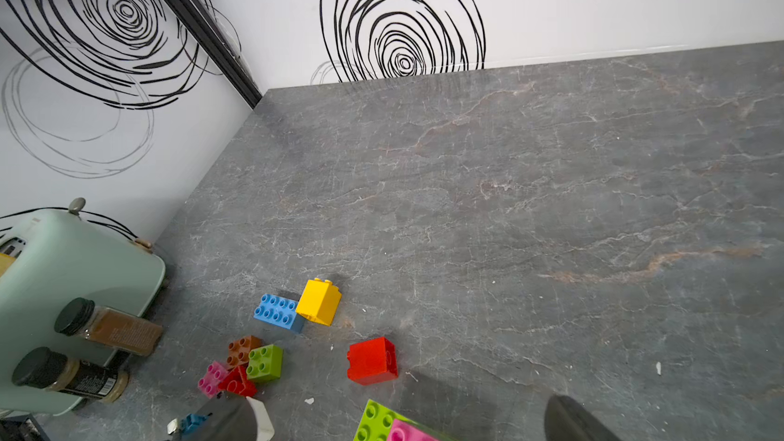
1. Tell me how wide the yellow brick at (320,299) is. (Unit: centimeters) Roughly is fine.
approximately 4 cm
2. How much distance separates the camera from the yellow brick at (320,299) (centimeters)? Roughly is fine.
approximately 36 cm
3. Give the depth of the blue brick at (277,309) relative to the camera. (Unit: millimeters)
approximately 387 mm
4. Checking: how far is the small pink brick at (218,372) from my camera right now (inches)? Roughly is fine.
approximately 14 in
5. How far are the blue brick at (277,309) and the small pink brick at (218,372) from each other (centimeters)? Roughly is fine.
approximately 9 cm
